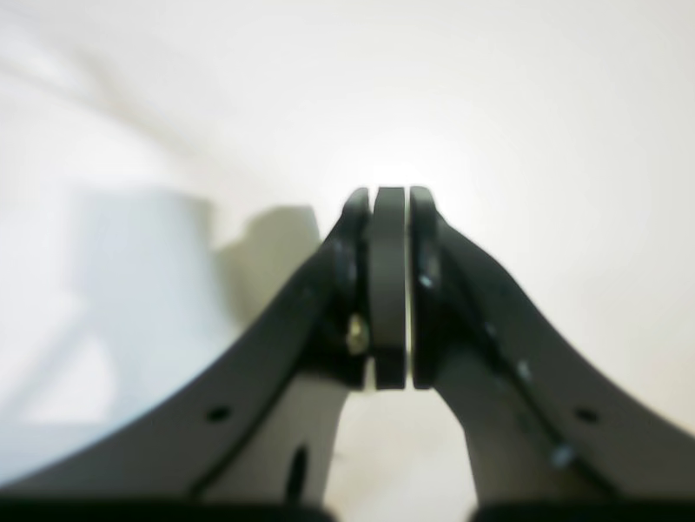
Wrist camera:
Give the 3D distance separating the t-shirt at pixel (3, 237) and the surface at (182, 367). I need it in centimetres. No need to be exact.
About 8 cm

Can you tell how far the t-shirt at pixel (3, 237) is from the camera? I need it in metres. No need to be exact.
About 0.19 m

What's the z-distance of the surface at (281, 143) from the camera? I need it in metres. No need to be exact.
About 0.20 m

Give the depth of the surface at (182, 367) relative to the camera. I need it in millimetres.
About 201 mm

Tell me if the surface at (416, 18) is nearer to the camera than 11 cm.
No

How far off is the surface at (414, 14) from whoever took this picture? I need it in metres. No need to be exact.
About 0.20 m

